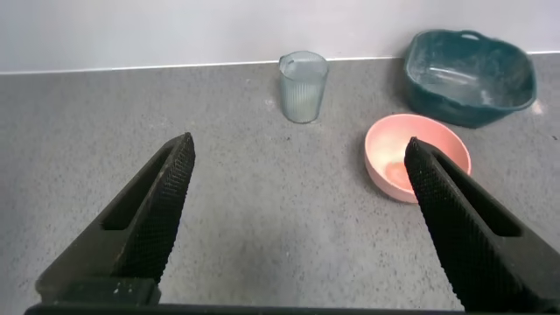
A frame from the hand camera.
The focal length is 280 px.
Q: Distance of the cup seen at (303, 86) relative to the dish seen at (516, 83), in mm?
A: Somewhere around 395 millimetres.
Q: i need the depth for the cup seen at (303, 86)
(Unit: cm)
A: It's roughly 46.5 centimetres from the lens.
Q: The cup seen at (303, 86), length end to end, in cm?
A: Somewhere around 12.9 centimetres.
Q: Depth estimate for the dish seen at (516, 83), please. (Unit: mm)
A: I'd estimate 508 millimetres.
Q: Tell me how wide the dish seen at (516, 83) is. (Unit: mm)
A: The dish seen at (516, 83): about 217 millimetres.
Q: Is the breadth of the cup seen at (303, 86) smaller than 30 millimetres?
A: nope
